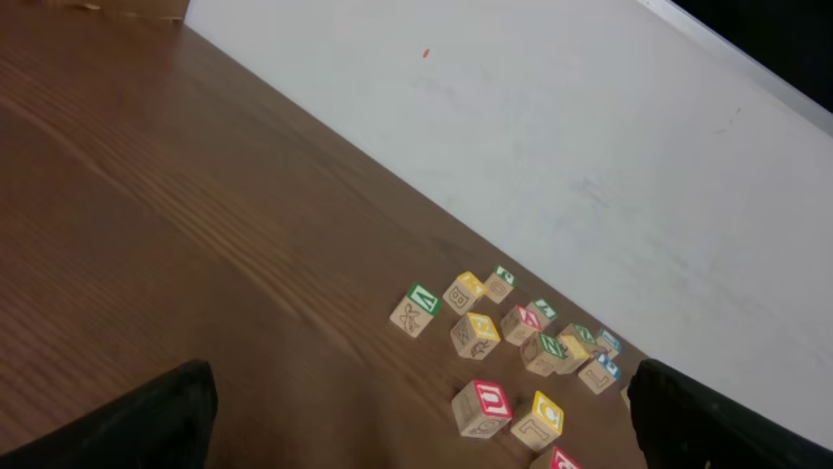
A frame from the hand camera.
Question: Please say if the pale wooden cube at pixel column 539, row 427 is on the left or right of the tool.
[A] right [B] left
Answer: A

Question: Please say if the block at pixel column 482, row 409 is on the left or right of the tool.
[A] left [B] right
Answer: B

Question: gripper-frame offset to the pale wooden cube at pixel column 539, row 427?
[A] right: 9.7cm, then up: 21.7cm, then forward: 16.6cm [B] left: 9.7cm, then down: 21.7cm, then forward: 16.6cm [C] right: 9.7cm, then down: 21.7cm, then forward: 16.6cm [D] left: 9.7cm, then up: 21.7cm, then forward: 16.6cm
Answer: C

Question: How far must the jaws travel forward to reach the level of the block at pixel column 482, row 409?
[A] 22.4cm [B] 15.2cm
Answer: B

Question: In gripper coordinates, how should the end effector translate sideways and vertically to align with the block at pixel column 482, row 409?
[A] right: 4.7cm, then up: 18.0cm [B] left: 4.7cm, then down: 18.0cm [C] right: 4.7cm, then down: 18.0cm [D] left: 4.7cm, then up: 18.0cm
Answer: C

